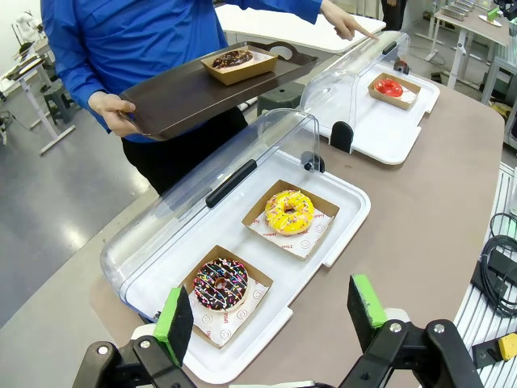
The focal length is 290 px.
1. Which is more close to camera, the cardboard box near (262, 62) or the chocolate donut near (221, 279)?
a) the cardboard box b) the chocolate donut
b
